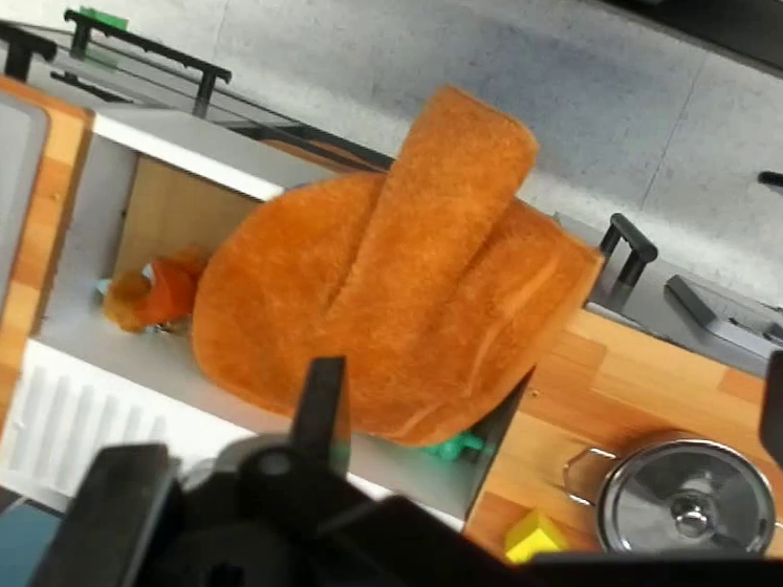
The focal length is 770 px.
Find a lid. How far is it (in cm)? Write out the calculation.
Location: (689, 500)
Opposite edges: (602, 496), (770, 496)
Apparent size = 770 − 602 = 168 px
Real size ≈ 10.5 cm
Depth = focal length × real size / apparent size = 770 × 10.5 / 168 = 48.1 cm
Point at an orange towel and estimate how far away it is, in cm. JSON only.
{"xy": [399, 269], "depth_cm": 46.1}
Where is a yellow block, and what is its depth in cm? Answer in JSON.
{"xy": [535, 537], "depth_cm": 49.7}
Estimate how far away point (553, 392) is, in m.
0.495
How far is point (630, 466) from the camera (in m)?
0.490
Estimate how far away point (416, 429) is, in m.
0.519
